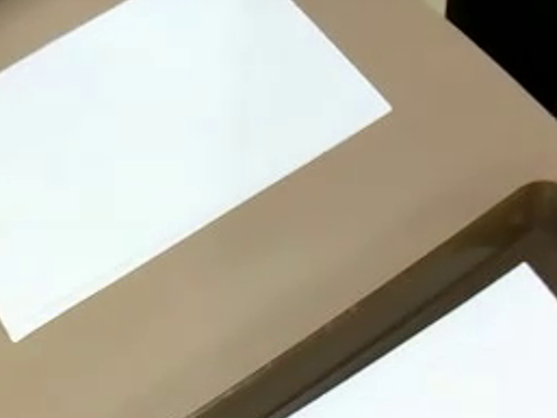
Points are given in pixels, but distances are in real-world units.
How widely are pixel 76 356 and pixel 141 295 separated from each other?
0.183 ft

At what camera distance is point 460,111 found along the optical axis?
526 mm

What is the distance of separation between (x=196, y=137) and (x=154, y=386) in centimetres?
17.6

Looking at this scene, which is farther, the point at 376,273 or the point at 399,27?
the point at 399,27

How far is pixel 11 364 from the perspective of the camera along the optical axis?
1.528 feet

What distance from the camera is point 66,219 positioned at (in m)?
0.513

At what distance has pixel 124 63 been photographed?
1.882 ft

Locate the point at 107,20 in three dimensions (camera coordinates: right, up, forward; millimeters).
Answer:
(-132, 151, 599)

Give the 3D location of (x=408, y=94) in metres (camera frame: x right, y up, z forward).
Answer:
(0.091, 0.080, 0.537)

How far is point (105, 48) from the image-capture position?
0.583m

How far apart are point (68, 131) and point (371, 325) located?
26.1 cm

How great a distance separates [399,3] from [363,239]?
20.2cm

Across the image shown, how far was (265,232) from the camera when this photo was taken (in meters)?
0.494

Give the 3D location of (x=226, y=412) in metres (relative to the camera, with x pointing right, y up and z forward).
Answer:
(-0.027, -0.111, 0.419)

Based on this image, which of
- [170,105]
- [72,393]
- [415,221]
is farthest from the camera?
[170,105]

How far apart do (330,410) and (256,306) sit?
8.0 cm

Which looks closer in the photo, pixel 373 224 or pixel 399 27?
pixel 373 224

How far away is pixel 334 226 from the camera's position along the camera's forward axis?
1.616 feet

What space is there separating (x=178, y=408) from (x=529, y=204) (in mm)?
244

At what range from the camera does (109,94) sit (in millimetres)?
562

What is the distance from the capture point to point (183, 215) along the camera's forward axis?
506mm

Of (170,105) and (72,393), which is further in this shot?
(170,105)

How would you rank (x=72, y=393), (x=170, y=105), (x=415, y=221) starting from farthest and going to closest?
(x=170, y=105)
(x=415, y=221)
(x=72, y=393)
